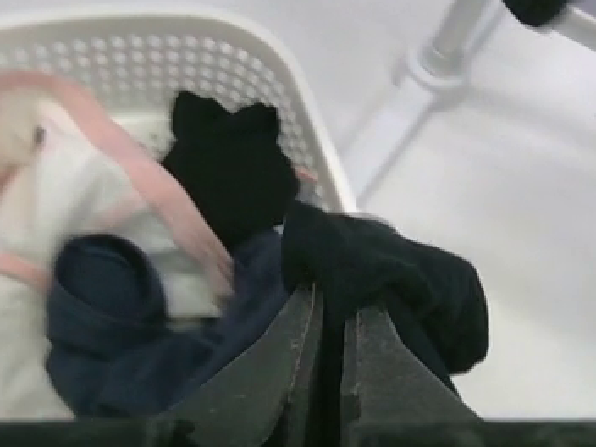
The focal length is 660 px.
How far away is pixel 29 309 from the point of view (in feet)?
1.175

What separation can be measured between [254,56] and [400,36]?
0.195m

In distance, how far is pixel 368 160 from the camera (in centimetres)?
49.8

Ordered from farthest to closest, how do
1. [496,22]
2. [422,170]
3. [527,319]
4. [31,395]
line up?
[496,22], [422,170], [527,319], [31,395]

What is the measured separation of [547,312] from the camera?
0.477 m

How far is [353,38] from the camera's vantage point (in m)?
0.576

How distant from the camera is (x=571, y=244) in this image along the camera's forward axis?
20.04 inches

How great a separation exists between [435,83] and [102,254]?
31.6 cm

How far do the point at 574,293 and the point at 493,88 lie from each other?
0.651ft

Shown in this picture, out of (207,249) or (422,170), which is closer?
(207,249)

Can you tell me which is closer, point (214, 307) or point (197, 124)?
point (214, 307)

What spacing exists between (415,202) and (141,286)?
231mm

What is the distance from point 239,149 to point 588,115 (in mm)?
341

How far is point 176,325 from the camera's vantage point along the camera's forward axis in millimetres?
382

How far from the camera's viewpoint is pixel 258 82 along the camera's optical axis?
449 mm

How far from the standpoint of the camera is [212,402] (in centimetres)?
8.6

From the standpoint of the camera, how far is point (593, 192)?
538 mm

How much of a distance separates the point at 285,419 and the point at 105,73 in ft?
1.370

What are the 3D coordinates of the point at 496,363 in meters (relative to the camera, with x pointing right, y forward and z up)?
(0.139, 0.451, -0.098)

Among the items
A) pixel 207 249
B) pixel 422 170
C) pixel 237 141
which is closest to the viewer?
pixel 207 249

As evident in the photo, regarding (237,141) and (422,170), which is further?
(422,170)

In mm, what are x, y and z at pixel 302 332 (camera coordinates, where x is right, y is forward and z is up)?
(1, 114, -19)

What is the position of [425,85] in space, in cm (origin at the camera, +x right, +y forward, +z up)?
(10.7, 54.6, 11.5)
